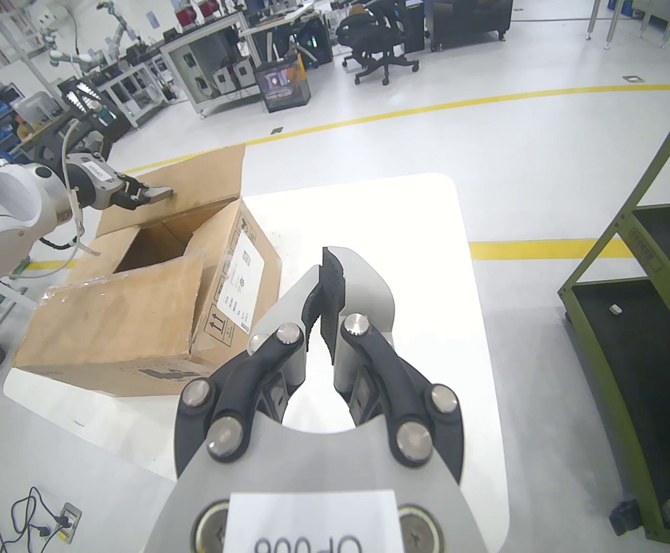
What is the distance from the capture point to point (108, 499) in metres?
0.854

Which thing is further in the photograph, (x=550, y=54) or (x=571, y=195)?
(x=550, y=54)

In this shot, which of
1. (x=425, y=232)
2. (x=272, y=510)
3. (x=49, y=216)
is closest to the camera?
(x=272, y=510)

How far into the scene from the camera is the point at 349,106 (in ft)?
7.666

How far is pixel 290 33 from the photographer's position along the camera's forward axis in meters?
2.715

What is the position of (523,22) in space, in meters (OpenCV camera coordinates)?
(2.399, -2.958, 2.644)

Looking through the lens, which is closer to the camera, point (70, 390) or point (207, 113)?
point (70, 390)

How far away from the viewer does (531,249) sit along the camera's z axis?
99.9cm

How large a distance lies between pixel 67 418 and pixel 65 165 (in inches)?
17.57

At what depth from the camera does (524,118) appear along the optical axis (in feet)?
5.070

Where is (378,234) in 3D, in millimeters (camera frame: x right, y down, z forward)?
(98, -62, 473)

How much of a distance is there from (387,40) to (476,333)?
3129 mm

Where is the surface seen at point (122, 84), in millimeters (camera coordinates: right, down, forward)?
(-3368, -3034, 3881)

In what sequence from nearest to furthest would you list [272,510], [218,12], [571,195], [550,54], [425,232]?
1. [272,510]
2. [425,232]
3. [571,195]
4. [550,54]
5. [218,12]

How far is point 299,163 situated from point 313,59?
90.81 inches

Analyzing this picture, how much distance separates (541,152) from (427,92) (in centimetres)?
122.1

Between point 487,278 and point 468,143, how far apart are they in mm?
1031

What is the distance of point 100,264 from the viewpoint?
38.4 cm

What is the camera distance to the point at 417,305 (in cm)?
36.8

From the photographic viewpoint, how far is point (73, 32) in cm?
349.8

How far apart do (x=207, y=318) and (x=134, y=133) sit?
17.211ft

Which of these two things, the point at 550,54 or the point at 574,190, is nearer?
the point at 574,190

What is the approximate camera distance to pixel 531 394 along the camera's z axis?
2.363 ft
